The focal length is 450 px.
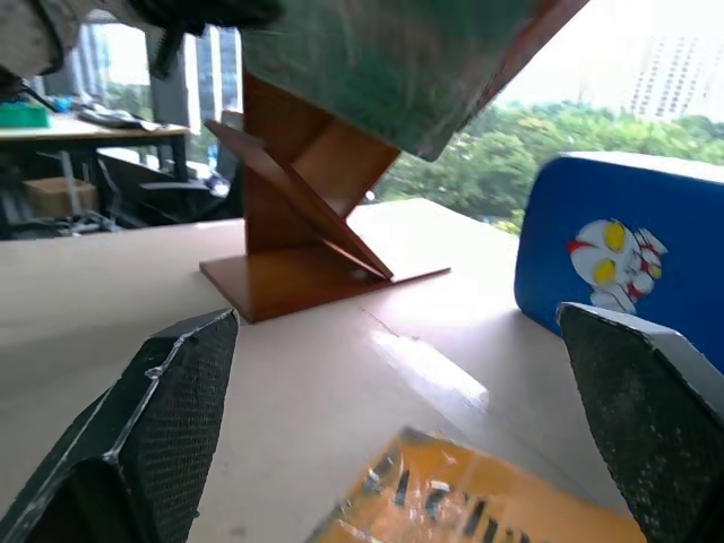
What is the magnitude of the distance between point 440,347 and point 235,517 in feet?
0.779

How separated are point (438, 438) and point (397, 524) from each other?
78 mm

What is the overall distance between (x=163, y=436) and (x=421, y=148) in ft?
1.079

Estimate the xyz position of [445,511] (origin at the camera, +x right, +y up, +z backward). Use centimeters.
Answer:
(4.9, -13.3, -24.5)

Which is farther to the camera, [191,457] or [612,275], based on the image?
[612,275]

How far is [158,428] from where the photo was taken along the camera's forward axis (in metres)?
0.065

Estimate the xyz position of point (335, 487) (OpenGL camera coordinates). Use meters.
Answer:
(-0.012, -0.127, -0.262)

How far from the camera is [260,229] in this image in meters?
0.564

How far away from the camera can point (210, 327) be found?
8.7 centimetres

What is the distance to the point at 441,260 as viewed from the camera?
0.618 metres

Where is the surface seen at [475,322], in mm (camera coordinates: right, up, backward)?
(124, -54, -464)

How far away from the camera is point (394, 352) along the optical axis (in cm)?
40.4

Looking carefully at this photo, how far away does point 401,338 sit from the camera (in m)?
0.428

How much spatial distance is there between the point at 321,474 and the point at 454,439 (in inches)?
3.72

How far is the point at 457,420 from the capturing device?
32.4cm

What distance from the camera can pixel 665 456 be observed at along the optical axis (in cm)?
6.7

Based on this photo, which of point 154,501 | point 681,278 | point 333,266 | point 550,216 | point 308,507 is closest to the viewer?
point 154,501

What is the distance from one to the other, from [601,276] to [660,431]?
359mm

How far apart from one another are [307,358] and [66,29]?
0.298 metres

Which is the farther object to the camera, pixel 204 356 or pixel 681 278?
pixel 681 278

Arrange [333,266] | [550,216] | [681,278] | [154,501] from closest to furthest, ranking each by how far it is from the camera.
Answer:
[154,501]
[681,278]
[550,216]
[333,266]

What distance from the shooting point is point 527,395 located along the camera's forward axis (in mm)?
356

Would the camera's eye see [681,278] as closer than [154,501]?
No
